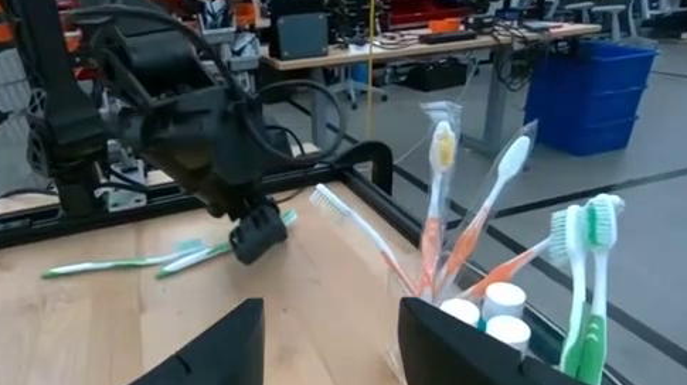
Q: sideways and vertical correction to aim the gripper at the slanted orange-and-white toothbrush near column 444, row 145? A rough figure will do.
A: right: 9 centimeters, up: 1 centimeter
Q: Tell me whether the jaws would still fall short of the green-bristled toothbrush near column 604, row 207 once pushed 20 centimeters along their axis. Answer yes or no.
A: no
Q: Along the approach axis only, how far from the fingertips to the slanted orange-and-white toothbrush near column 444, row 145? A rough figure will do.
A: 19 centimeters
Q: How much do the fingers need to go left or right to get in line with the green-bristled toothbrush near column 604, row 207? A rough figure will do.
A: right: 16 centimeters
